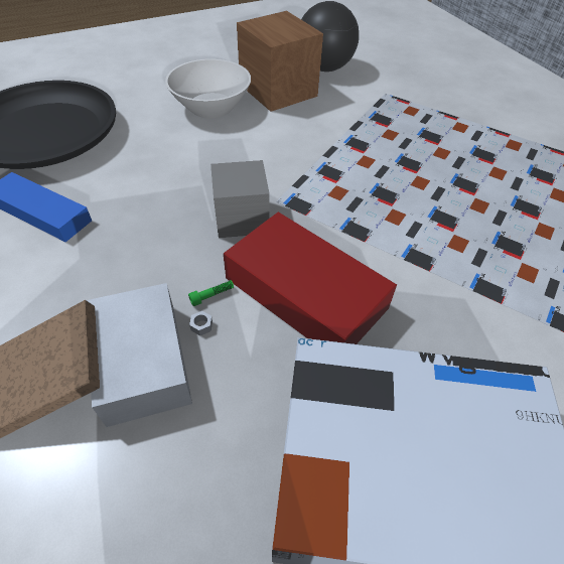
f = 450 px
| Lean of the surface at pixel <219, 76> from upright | 35° |
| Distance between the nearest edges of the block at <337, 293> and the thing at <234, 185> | 0.8 cm |
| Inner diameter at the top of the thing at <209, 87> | 7.7 cm |
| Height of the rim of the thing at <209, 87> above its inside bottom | 2.6 cm |
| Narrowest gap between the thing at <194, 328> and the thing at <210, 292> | 0.8 cm |
